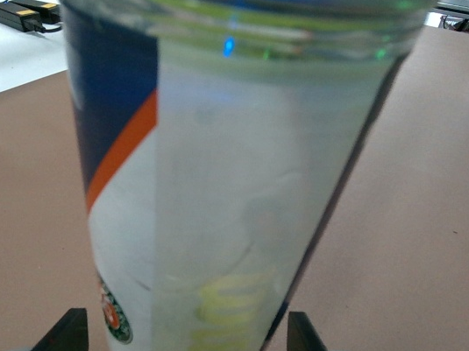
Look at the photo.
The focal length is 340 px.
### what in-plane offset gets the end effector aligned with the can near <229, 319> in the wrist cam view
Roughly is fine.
right: 2 centimetres; up: 3 centimetres

